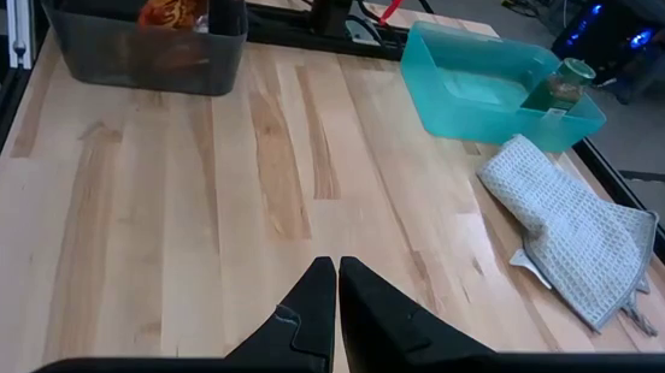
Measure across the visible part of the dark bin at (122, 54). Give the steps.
True size ≈ 18.5 cm
Opposite edges: (59, 45), (242, 45)
Apparent size = 242 - 59 = 183 px
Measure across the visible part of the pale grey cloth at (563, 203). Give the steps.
True size ≈ 21.9 cm
Opposite edges: (509, 141), (638, 289)
Apparent size = √((638 - 509)² + (289 - 141)²) = 196 px
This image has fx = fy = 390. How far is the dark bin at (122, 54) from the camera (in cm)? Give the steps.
Depth = focal length · true size / apparent size = 390 · 18.5 / 183 = 39.4 cm
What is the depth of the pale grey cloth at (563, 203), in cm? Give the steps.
Depth = focal length · true size / apparent size = 390 · 21.9 / 196 = 43.6 cm
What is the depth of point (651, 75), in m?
2.79
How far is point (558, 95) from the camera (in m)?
0.53
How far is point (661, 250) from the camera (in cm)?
48.5
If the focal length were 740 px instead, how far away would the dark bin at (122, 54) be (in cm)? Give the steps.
Depth = focal length · true size / apparent size = 740 · 18.5 / 183 = 74.8 cm
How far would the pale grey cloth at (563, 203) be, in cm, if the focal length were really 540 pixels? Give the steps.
Depth = focal length · true size / apparent size = 540 · 21.9 / 196 = 60.3 cm
